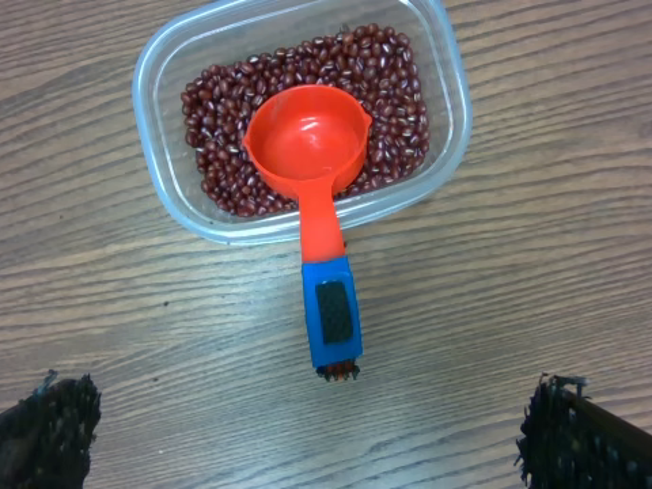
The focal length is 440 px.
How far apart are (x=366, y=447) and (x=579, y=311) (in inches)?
6.51

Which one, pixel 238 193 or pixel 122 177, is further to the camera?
pixel 122 177

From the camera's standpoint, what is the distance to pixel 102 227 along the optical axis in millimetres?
287

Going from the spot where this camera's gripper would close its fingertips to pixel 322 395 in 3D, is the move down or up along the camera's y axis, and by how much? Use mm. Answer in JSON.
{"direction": "down", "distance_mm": 65}

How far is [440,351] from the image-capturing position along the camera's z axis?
290mm

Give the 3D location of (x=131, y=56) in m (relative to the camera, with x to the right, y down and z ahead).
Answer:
(-0.128, -0.123, 0.284)

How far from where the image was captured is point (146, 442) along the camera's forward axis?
292 mm

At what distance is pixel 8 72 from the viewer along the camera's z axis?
0.284m

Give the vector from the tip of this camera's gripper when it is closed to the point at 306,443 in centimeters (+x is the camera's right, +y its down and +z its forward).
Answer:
(-1.1, 9.8, 19.7)

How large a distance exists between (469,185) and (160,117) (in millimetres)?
189

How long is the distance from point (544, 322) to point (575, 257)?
4.7 cm

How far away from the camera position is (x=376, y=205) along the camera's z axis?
214mm

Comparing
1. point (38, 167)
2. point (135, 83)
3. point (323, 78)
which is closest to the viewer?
point (135, 83)

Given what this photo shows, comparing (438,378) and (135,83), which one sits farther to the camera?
(438,378)

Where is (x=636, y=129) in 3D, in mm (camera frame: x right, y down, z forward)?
(200, -74, 285)

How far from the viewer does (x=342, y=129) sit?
0.816 feet

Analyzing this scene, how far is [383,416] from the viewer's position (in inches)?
11.47

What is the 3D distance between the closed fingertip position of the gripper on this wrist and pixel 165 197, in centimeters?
15.1

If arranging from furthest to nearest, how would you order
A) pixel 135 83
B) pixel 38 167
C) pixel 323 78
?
1. pixel 38 167
2. pixel 323 78
3. pixel 135 83

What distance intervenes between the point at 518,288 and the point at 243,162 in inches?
7.55

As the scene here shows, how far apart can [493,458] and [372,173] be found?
205mm

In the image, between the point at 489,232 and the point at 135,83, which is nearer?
the point at 135,83

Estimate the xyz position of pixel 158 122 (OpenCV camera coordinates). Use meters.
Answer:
(-0.083, -0.060, 0.216)

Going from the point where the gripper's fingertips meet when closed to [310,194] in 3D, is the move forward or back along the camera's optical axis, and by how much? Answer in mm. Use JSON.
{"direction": "forward", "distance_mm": 118}

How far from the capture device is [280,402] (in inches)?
11.46

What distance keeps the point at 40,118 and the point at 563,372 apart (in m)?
0.383

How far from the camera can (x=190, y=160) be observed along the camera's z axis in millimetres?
245
